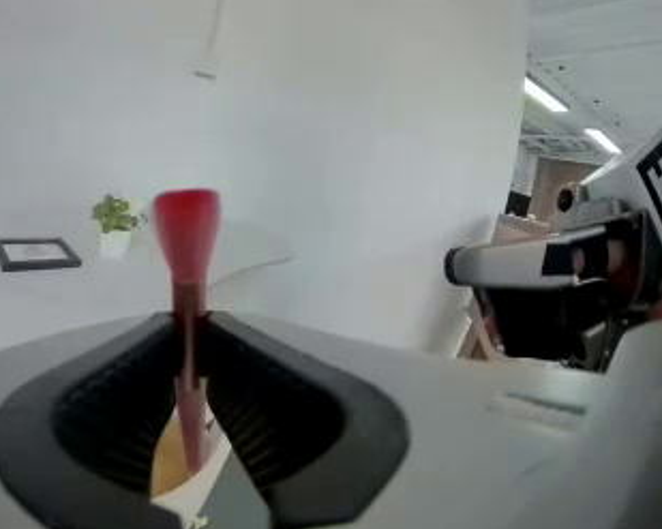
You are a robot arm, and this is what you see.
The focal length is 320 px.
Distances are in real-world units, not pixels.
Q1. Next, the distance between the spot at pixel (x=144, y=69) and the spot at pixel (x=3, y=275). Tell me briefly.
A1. approx 0.95 m

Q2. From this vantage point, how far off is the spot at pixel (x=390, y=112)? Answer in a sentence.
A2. It's roughly 1.53 m from the lens.

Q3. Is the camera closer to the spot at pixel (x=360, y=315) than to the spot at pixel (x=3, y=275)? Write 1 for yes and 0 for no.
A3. 0

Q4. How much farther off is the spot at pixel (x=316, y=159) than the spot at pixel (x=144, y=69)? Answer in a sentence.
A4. Depth difference is 0.51 m.

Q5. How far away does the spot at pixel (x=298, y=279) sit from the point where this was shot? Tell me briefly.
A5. Close to 1.60 m.

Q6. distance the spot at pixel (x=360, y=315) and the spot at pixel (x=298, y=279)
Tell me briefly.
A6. Looks like 0.47 m.

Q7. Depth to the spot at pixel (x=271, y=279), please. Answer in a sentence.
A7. It's about 1.52 m away.

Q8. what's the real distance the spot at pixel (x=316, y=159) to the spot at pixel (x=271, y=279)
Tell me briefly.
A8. approx 0.58 m

